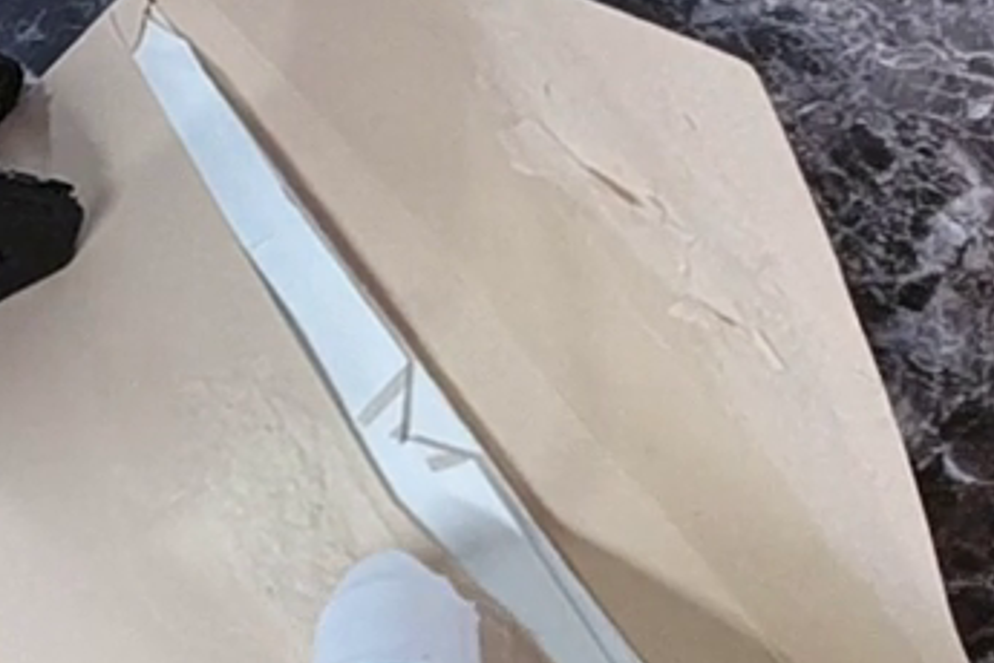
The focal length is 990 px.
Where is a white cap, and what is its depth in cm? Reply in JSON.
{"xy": [396, 612], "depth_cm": 11.1}
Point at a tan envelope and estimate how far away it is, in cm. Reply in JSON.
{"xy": [554, 185], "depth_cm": 13.9}
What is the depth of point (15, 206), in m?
0.15
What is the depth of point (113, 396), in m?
0.16
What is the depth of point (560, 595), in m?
0.13
